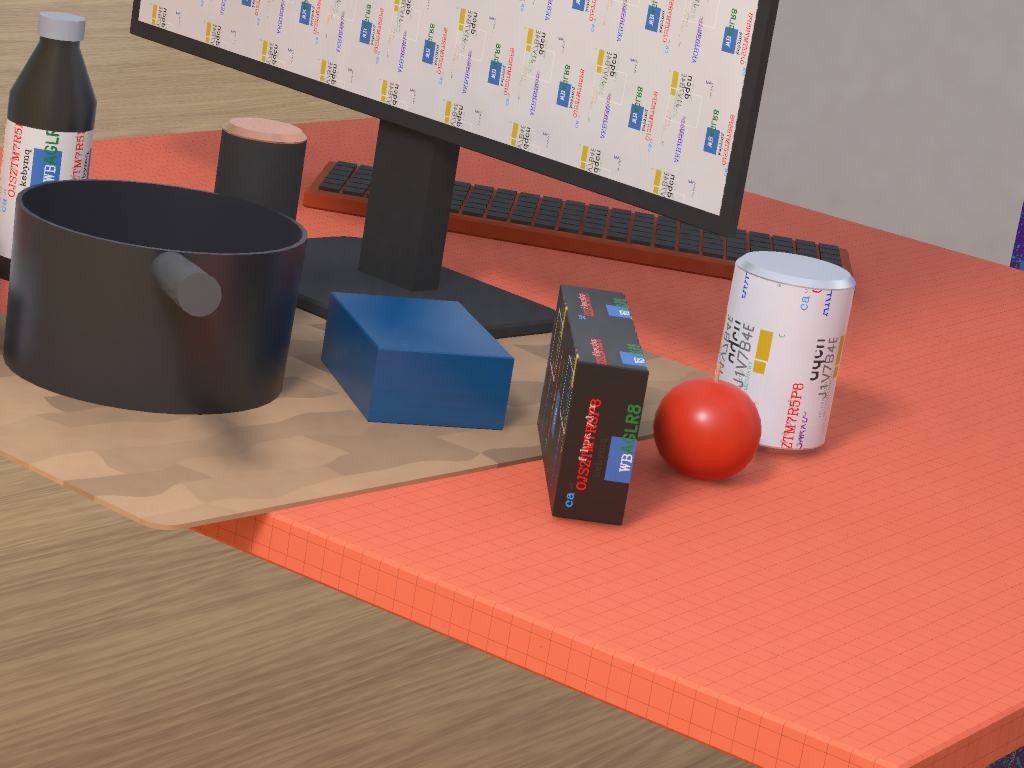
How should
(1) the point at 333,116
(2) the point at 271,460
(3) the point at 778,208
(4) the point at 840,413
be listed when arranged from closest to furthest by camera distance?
1. (2) the point at 271,460
2. (4) the point at 840,413
3. (3) the point at 778,208
4. (1) the point at 333,116

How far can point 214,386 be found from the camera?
153.8 centimetres

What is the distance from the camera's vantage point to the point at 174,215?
5.456 ft

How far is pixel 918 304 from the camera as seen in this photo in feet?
6.97

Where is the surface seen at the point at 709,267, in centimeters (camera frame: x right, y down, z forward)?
(15.3, -9.0, 209.9)

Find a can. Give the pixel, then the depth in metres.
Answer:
(786, 343), 1.626 metres

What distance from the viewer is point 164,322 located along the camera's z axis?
4.962ft

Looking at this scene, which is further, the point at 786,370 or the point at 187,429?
the point at 786,370

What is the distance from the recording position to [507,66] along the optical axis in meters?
1.76

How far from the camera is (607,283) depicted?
6.647 feet

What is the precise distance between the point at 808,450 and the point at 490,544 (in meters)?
0.32

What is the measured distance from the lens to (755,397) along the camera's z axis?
1.64 m

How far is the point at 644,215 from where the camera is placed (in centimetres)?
220.5

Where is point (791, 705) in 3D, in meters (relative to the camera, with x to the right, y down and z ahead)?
(0.130, 0.149, 1.258)

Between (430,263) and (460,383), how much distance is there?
0.28 metres

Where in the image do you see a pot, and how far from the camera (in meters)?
(119, 306), 1.509 meters

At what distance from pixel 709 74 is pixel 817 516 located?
28.6cm

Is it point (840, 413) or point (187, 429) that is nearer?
point (187, 429)

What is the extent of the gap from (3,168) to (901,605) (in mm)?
679
